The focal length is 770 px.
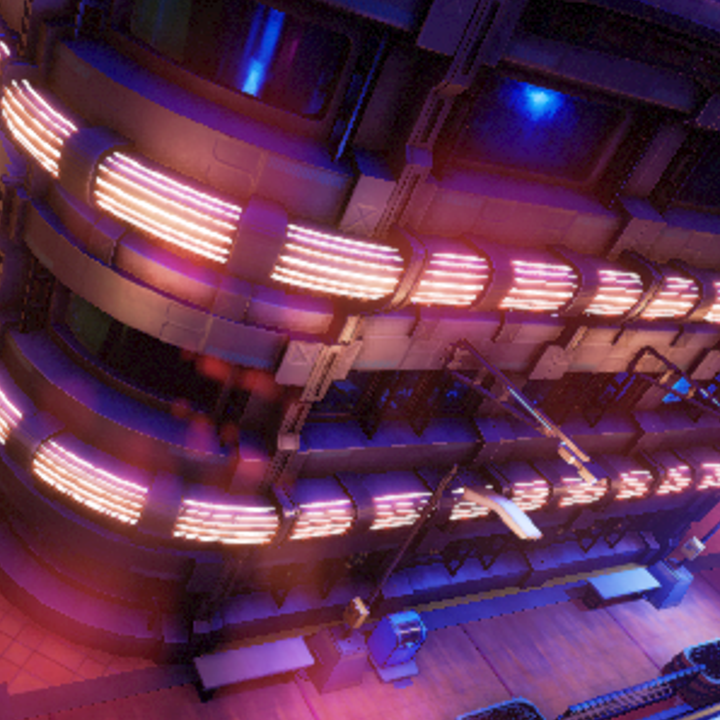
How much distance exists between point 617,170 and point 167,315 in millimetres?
7395

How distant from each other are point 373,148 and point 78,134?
3682mm

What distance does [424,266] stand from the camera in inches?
399

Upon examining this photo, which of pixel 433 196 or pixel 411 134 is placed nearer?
pixel 411 134

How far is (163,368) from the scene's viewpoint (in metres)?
11.7

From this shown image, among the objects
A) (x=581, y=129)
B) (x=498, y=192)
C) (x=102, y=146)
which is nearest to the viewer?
(x=102, y=146)

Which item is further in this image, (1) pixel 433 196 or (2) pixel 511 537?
(2) pixel 511 537

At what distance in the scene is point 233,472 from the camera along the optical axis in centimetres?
1194

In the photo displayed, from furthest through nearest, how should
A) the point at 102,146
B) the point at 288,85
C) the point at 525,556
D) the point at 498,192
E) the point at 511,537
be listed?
the point at 525,556 > the point at 511,537 > the point at 498,192 > the point at 288,85 > the point at 102,146

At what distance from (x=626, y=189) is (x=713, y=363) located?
6.05m

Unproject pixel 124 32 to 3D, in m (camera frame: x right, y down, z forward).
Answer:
(-3.16, -4.29, 10.08)

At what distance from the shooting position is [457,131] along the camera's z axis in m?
10.6

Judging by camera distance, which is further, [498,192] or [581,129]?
[581,129]

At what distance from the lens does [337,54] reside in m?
9.68

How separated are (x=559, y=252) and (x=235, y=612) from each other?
9.10m

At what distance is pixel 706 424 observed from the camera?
20.4 meters

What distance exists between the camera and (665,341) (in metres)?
16.5

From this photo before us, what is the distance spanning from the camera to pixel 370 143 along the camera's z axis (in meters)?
10.1

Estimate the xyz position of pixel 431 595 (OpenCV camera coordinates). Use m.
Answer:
(1.56, 5.71, 18.79)

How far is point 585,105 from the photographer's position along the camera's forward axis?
1232cm

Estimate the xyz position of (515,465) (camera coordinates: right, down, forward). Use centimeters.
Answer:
(303, 222, 1653)

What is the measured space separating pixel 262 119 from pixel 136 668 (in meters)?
10.3

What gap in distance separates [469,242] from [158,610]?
27.9ft
